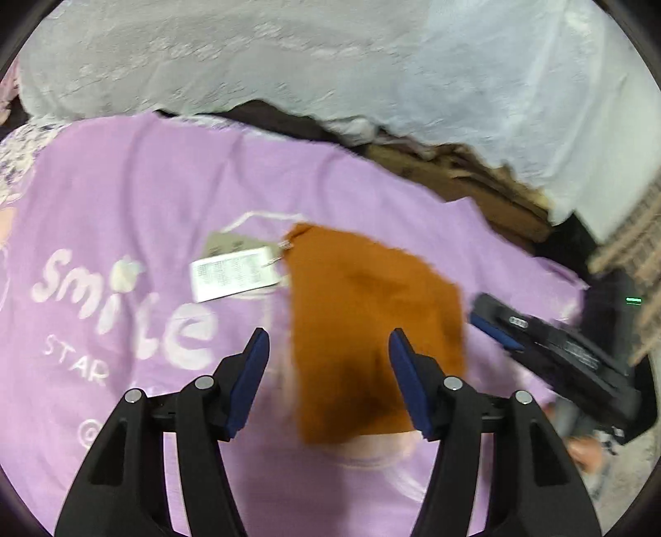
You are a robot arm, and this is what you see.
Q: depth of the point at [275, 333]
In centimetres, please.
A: 22.7 cm
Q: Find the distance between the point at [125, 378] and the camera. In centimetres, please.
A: 14.4 cm
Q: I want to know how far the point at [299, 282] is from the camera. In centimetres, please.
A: 23.8 cm
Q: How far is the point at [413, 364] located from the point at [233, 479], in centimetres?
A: 16.0 cm
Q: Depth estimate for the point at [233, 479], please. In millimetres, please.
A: 130 mm
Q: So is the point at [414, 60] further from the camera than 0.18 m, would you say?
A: yes
